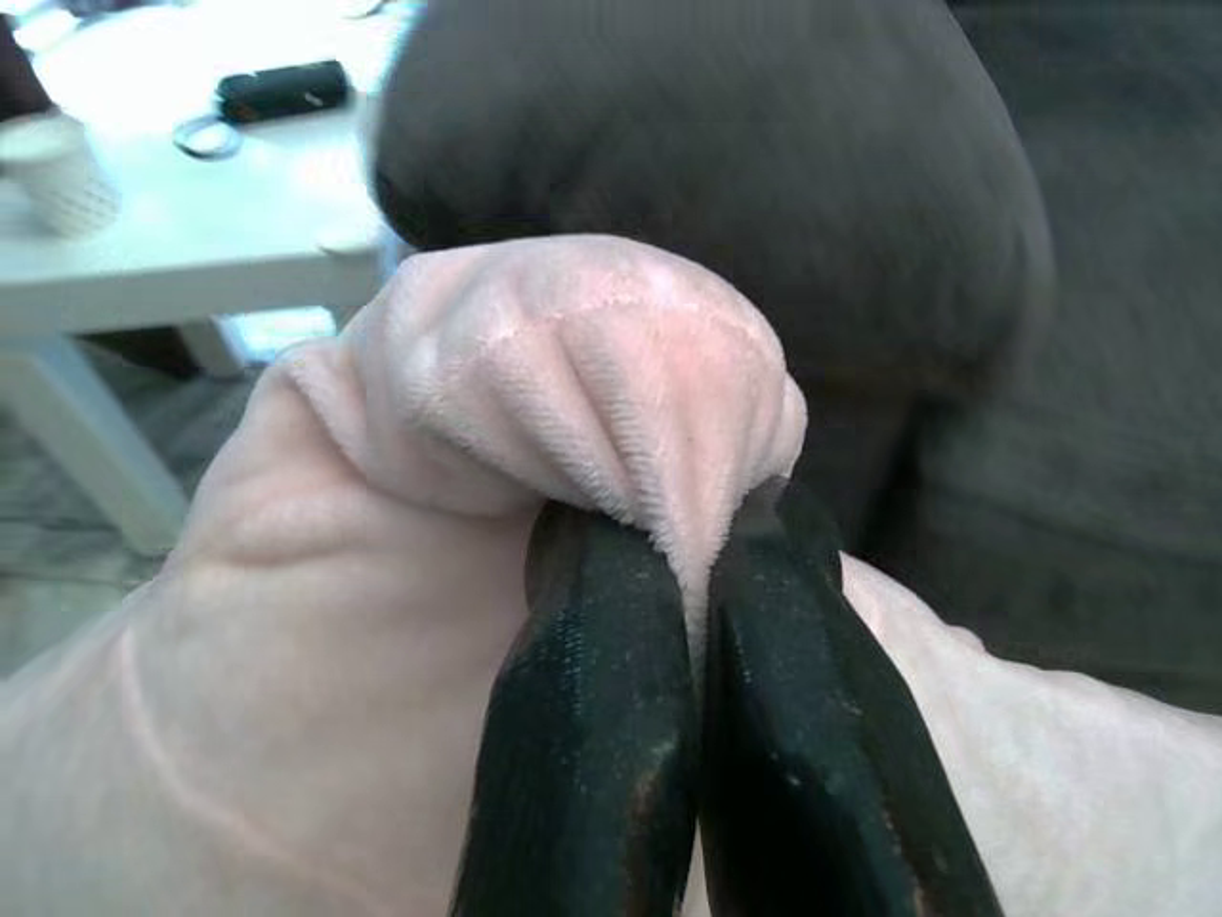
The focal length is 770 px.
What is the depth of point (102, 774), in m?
0.118
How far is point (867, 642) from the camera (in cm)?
6.6
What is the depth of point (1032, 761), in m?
0.155
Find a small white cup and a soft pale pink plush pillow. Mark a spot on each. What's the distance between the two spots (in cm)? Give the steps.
Small white cup: pixel (60, 174), depth ≈ 56.5 cm
Soft pale pink plush pillow: pixel (480, 440), depth ≈ 7.8 cm
Difference in the image plane ≈ 44.7 cm
Depth difference = 56.5 - 7.8 = 48.7 cm
Distance = sqrt(difference in the image plane^2 + depth difference^2) = sqrt(44.7^2 + 48.7^2) = 66.1 cm
